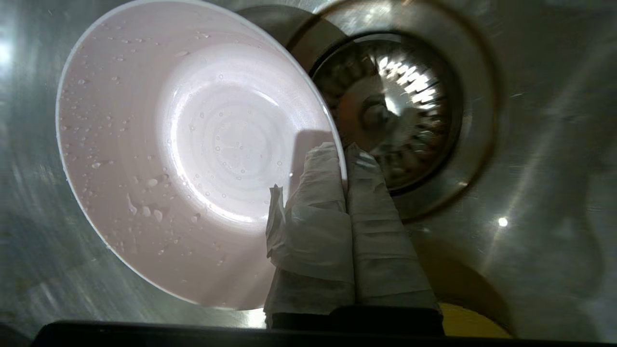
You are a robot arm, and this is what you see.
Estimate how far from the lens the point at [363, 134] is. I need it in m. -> 0.170
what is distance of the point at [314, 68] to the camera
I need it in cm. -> 16.5
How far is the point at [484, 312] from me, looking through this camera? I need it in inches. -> 7.4
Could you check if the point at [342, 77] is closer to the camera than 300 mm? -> yes
